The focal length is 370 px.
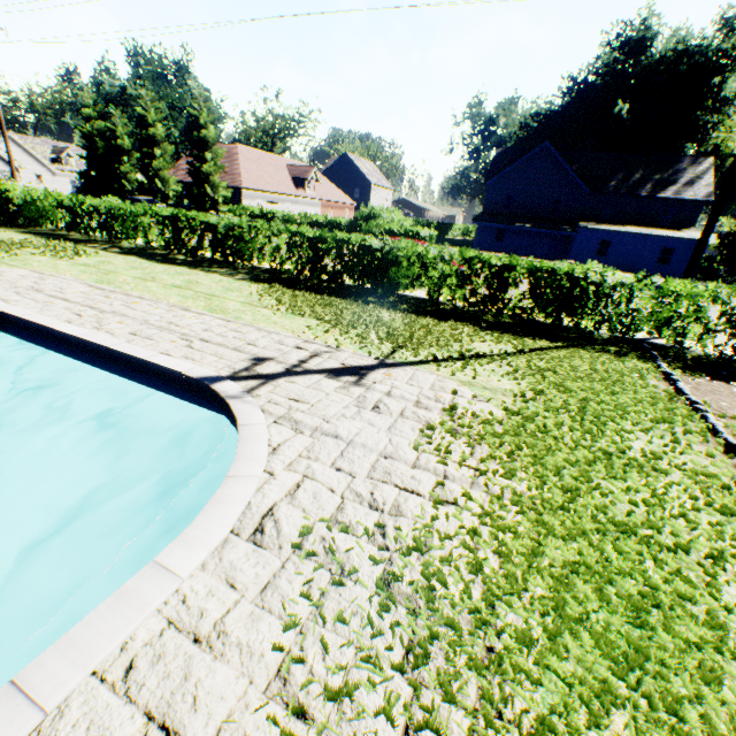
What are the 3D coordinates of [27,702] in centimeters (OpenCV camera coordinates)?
(-174, 171, 188)

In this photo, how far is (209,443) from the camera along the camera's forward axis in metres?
5.80

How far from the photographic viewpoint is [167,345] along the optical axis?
255 inches

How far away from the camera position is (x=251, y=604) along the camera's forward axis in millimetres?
2498

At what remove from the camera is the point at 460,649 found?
2.36 m

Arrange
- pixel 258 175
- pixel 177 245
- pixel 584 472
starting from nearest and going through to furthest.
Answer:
pixel 584 472, pixel 177 245, pixel 258 175

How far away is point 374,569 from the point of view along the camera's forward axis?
284 cm

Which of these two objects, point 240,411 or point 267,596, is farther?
point 240,411

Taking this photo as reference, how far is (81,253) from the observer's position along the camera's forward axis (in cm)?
1362

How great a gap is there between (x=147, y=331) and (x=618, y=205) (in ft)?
149

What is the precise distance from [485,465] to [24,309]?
895cm

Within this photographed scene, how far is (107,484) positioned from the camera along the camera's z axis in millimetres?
7375

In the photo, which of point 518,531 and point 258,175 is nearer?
point 518,531

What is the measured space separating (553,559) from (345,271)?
34.1ft

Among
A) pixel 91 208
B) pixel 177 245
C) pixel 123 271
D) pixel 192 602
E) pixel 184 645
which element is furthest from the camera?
pixel 91 208

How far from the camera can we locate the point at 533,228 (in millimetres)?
36719

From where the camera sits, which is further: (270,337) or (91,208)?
(91,208)

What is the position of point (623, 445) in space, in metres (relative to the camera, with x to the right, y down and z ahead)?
(3.47, 1.05, 4.98)

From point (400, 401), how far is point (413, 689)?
3.59 m

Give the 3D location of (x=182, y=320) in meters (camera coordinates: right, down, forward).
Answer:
(-3.95, -1.01, 7.82)

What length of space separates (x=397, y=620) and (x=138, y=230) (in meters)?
19.4

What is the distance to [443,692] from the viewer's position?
2.15 meters

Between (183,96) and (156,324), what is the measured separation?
45.2 m
